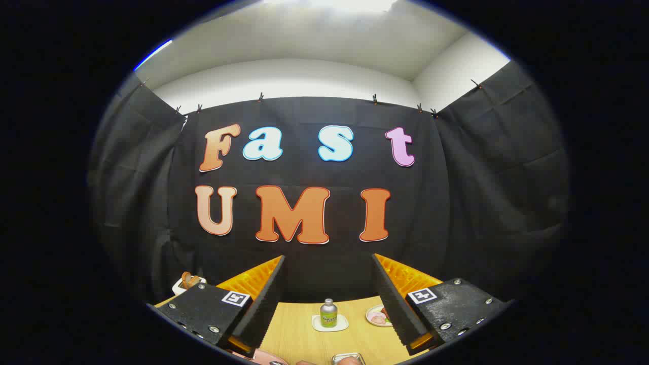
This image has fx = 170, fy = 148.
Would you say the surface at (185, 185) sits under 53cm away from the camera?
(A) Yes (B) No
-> B
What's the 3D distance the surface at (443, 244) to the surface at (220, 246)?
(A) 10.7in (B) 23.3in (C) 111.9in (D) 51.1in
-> D
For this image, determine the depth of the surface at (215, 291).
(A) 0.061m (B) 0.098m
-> A
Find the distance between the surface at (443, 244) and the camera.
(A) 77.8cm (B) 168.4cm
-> A
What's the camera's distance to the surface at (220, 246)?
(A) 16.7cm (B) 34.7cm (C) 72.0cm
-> C
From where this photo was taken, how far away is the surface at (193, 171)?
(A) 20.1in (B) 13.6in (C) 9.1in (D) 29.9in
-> D
